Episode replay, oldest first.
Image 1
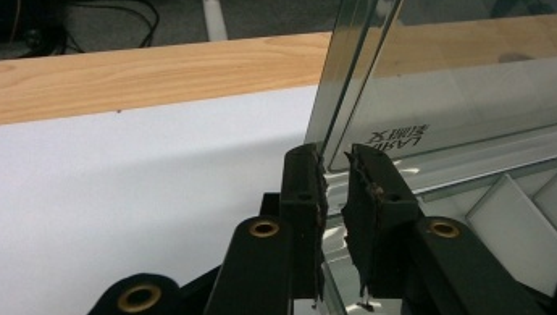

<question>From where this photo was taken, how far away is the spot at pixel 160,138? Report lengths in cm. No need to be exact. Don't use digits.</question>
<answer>twenty-one centimetres</answer>
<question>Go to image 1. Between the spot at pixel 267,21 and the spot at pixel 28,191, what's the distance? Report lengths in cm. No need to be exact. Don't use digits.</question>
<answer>one hundred forty-one centimetres</answer>
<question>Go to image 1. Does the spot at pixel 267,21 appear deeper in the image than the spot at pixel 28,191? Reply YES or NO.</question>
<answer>YES</answer>
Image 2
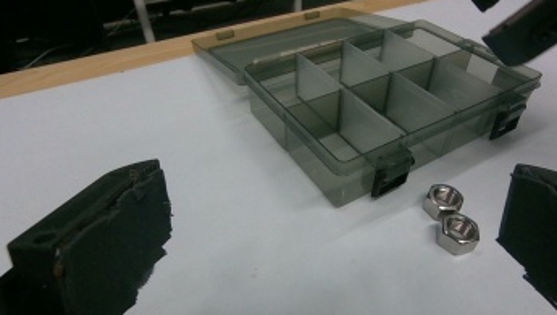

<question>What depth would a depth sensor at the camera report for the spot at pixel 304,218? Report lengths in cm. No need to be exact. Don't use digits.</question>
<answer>twenty-two centimetres</answer>
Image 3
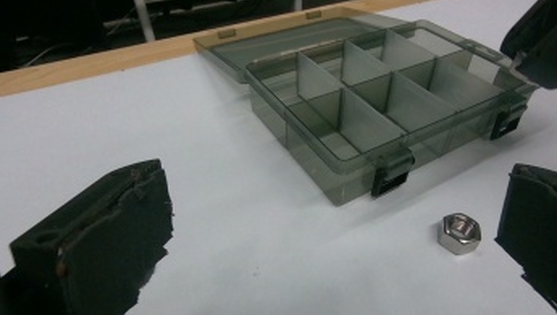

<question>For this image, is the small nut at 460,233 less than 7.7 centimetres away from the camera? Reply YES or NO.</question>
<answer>NO</answer>
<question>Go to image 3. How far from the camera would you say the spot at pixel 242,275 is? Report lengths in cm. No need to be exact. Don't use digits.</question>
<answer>nineteen centimetres</answer>
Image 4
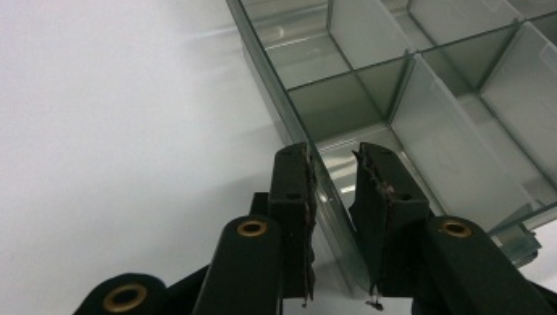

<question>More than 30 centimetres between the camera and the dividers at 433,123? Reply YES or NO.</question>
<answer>NO</answer>
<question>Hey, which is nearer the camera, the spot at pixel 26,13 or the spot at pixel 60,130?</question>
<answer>the spot at pixel 60,130</answer>
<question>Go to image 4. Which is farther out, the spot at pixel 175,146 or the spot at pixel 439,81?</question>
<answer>the spot at pixel 175,146</answer>
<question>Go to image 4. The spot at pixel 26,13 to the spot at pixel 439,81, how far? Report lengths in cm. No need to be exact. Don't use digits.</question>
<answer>twenty-two centimetres</answer>
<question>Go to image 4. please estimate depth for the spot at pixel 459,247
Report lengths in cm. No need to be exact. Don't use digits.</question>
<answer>six centimetres</answer>
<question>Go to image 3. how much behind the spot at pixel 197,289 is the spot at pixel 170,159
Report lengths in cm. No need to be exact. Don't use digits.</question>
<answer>eight centimetres</answer>
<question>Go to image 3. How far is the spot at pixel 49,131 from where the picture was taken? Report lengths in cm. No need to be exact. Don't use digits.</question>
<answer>twenty-nine centimetres</answer>
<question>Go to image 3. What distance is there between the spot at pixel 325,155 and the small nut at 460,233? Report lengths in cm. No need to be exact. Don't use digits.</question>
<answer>nine centimetres</answer>
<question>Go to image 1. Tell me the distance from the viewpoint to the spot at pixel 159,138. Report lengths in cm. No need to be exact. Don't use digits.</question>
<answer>twenty-one centimetres</answer>
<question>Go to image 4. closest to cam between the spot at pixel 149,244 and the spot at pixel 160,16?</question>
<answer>the spot at pixel 149,244</answer>
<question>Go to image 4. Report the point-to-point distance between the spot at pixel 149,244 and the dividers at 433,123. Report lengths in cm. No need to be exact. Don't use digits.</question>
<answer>eleven centimetres</answer>
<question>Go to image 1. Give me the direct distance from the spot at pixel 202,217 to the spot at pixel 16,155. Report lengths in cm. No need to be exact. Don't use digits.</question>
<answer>eleven centimetres</answer>
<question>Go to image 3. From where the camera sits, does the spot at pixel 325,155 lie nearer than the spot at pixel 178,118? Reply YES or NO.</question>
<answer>YES</answer>
